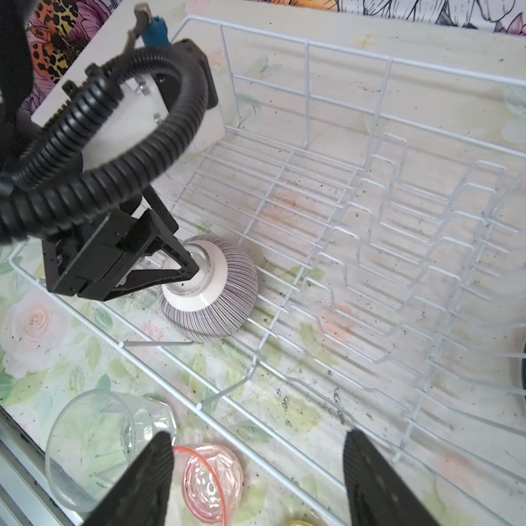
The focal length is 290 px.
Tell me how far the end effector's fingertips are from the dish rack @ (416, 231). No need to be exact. 0.31 m
